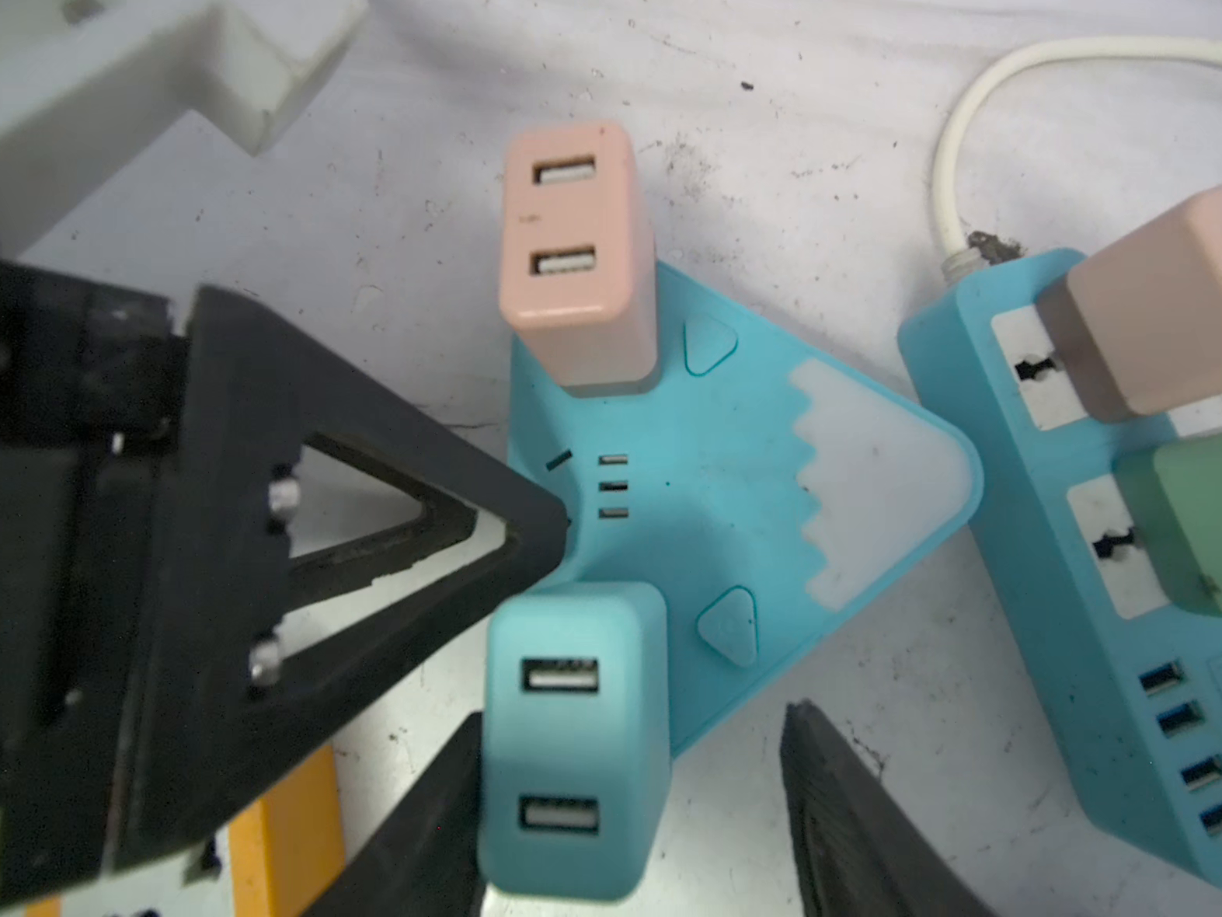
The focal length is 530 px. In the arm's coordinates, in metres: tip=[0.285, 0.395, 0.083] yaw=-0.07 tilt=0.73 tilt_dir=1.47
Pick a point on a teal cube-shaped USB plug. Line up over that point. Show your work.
Teal cube-shaped USB plug: at (579, 643)
Where the gripper would land: (634, 735)
Gap right in the image ≈ -0.008 m
Gap up in the image ≈ 0.016 m
Image right, in the arm's axes = (cos(yaw), sin(yaw)) = (cos(-0.07), sin(-0.07)) = (0.998, -0.070)
Image up, in the arm's axes = (-sin(yaw), cos(yaw)) = (0.070, 0.998)
Move = gap right · image right + gap up · image up = -0.008 · (0.998, -0.070) + 0.016 · (0.070, 0.998) = (-0.007, 0.017) m
Target = tip + move = (0.285, 0.395) + (-0.007, 0.017) = (0.278, 0.412) m
Length of the move = √((-0.007)² + 0.017²) = 0.018 m
Lined up already (within 0.02 m)? 0.018 < 0.02, so yes
